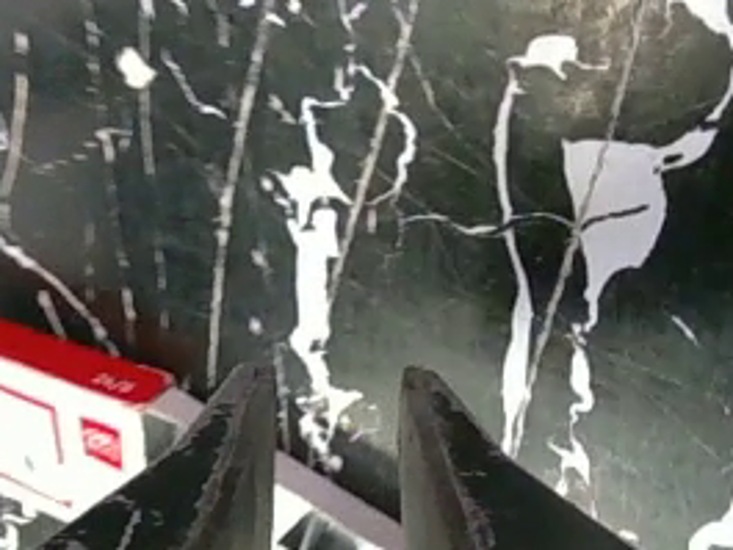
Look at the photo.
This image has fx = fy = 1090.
Guess how far the surface at (272, 42) is from the lens. Answer in millimeters.
Depth: 153 mm.
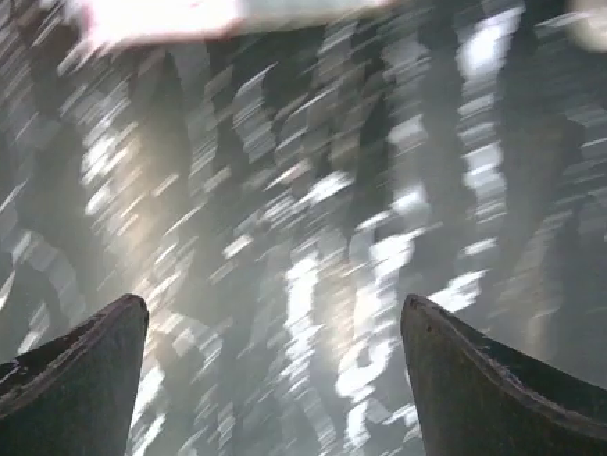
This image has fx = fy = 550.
Guess how far the surface at (554, 185) is from the lens. Answer in millimeters.
Depth: 276 mm.
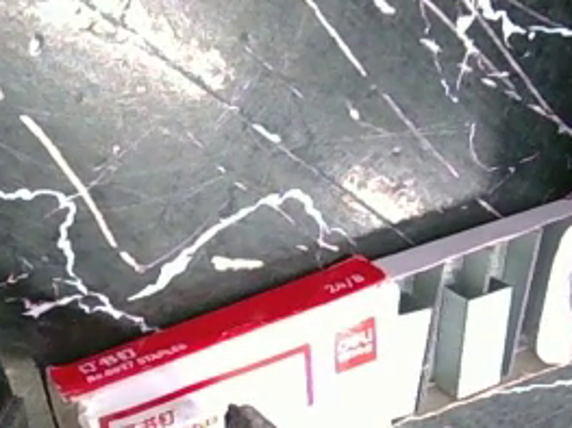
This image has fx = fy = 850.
Guess how far the surface at (214, 359) is from the lens. Answer in millimeters.
Depth: 151 mm.
